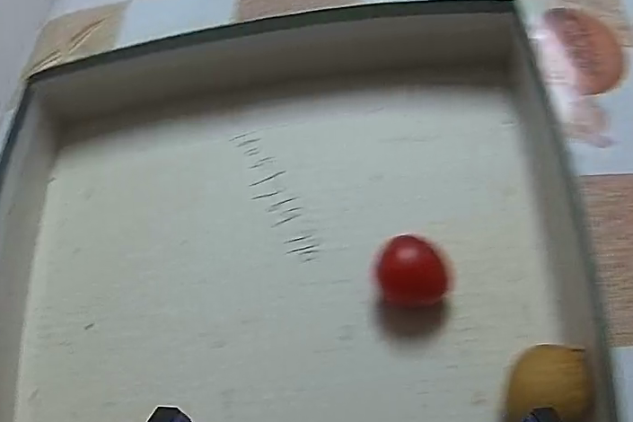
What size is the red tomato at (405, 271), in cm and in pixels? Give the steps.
Real size ≈ 2.2 cm
Edge pixels: (375, 271), (449, 271)
Size in the image = 449 - 375 = 74 px
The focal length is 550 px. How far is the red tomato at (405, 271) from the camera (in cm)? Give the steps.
Distance from the camera = focal length × real size / size in the image = 550 × 2.2 / 74 = 16.4 cm
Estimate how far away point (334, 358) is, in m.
0.176
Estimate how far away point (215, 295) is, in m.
0.189
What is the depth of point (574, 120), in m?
0.204
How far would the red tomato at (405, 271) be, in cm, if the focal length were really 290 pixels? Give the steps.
Distance from the camera = focal length × real size / size in the image = 290 × 2.2 / 74 = 8.6 cm
